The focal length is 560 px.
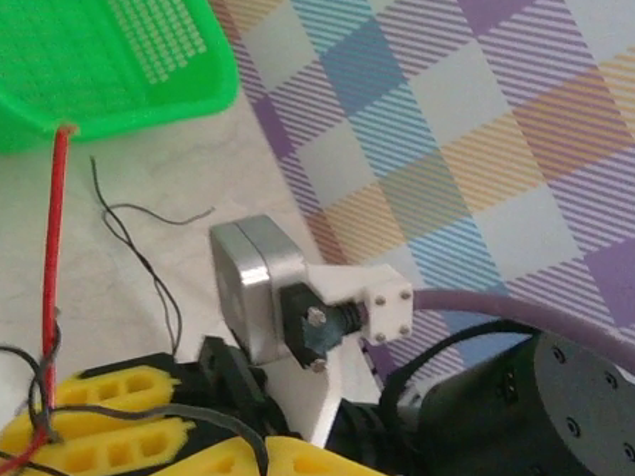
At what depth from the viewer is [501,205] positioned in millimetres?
661

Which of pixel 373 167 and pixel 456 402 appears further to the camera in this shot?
pixel 373 167

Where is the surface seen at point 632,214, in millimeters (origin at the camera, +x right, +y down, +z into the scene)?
(321, -23, 604)

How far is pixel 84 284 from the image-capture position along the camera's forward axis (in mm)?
413

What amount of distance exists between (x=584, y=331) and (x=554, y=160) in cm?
46.1

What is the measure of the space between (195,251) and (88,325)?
0.143m

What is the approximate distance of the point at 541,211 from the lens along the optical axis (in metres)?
0.643

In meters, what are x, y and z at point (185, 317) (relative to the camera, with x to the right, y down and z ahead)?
(-0.116, 0.070, 0.482)

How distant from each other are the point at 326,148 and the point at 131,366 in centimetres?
56.8

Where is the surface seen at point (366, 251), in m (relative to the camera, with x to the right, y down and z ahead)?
(0.063, 0.018, 0.751)

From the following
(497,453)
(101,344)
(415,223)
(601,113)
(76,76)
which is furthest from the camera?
(415,223)

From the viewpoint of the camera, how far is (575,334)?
0.209 metres

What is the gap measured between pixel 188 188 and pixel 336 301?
0.402 meters

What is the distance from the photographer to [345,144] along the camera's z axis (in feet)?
2.408

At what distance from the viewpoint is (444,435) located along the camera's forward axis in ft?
0.690

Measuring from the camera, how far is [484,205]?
67.0 cm

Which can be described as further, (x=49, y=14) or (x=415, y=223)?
(x=415, y=223)

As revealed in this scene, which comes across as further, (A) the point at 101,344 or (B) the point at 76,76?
(B) the point at 76,76

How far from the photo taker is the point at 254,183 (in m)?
0.642

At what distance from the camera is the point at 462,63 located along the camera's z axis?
2.133 feet

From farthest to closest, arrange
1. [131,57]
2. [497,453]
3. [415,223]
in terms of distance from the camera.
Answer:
[415,223] → [131,57] → [497,453]

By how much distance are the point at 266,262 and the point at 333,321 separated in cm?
2.8

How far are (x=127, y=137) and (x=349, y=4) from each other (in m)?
0.343
